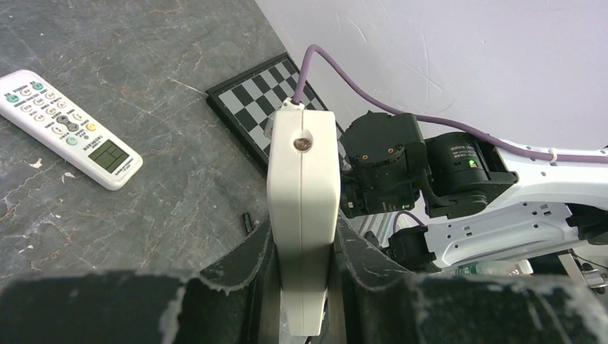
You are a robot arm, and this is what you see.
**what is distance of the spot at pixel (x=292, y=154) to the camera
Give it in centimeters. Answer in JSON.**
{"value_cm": 8.8}

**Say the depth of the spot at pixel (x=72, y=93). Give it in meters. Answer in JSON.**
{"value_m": 0.326}

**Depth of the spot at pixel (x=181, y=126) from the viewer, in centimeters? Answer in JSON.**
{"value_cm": 41.9}

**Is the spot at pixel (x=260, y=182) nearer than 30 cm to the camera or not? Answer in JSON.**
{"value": false}

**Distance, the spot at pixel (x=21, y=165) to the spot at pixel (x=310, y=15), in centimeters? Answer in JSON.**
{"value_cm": 66.1}

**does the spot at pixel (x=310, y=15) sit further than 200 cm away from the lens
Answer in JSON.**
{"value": false}

